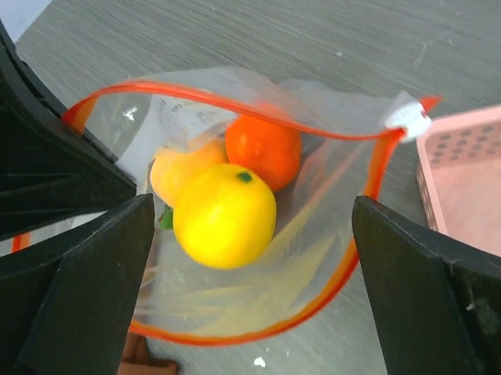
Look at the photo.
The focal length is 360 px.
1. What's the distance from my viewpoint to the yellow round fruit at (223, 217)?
About 0.254m.
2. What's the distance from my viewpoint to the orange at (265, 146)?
About 0.300m.
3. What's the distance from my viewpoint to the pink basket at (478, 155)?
About 0.303m.
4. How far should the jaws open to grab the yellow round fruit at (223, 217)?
About 0.077m.
